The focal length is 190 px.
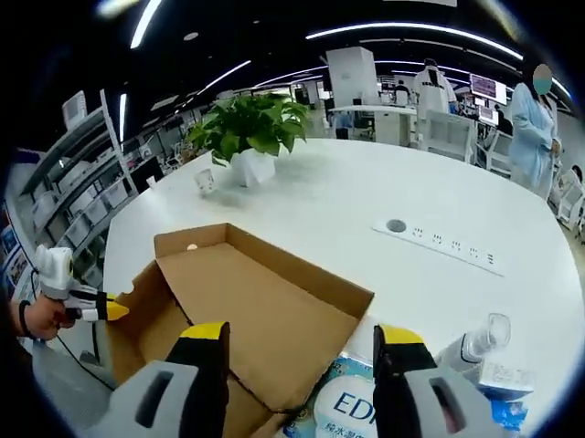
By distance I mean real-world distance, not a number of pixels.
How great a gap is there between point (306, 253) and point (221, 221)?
0.264m

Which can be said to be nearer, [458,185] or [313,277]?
[313,277]

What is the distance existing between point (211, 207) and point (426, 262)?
1.869 ft

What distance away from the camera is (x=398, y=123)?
2164mm

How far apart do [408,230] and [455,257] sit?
0.110 m

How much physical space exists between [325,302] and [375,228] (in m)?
0.184

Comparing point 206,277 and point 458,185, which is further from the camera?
point 458,185

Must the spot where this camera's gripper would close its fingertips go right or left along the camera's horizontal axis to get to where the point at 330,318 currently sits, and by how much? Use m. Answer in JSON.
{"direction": "right", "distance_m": 0.023}

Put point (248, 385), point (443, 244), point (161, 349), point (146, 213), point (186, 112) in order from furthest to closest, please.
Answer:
point (186, 112) → point (146, 213) → point (443, 244) → point (161, 349) → point (248, 385)

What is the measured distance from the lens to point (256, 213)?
46.6 cm

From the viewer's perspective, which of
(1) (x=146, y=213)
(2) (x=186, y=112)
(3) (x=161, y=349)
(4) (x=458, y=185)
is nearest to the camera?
(3) (x=161, y=349)

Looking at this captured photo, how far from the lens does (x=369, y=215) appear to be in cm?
38.2

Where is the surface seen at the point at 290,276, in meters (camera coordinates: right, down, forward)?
(-0.015, 0.060, 0.277)

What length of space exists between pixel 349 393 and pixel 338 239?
0.264 m

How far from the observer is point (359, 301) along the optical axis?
0.214 meters

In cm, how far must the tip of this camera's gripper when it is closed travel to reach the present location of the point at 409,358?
7.5

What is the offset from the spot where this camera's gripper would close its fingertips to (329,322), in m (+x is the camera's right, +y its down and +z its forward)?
(0.022, 0.045, 0.075)

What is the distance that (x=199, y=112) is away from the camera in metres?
4.603

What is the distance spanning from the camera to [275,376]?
0.122 m

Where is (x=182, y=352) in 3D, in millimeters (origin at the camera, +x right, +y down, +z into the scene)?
(-55, 55, 65)

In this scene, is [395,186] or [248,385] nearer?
[248,385]

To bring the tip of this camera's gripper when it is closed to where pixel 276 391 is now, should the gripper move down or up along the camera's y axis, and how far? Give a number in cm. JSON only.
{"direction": "down", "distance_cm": 6.1}

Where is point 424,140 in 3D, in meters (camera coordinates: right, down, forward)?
(1.182, -0.903, 1.400)

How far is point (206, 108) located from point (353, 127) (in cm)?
469.8

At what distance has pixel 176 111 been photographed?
4087mm

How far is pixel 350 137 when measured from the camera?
345.9 cm

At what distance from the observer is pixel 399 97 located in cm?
329.3
